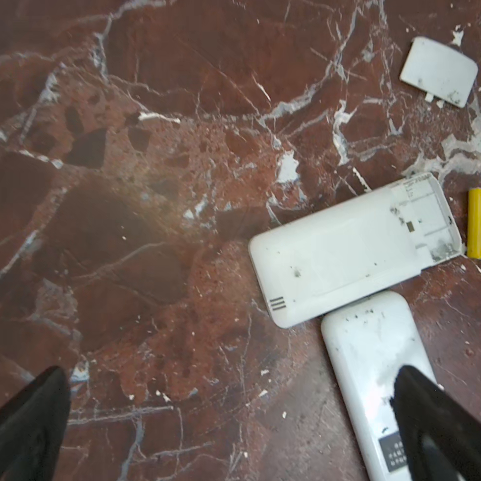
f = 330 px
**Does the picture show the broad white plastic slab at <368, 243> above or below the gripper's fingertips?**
Above.

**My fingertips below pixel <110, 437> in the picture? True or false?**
False.

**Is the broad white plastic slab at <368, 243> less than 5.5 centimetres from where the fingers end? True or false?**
False.

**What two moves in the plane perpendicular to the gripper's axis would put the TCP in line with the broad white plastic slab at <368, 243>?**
Right: 8.4 centimetres; down: 2.4 centimetres.

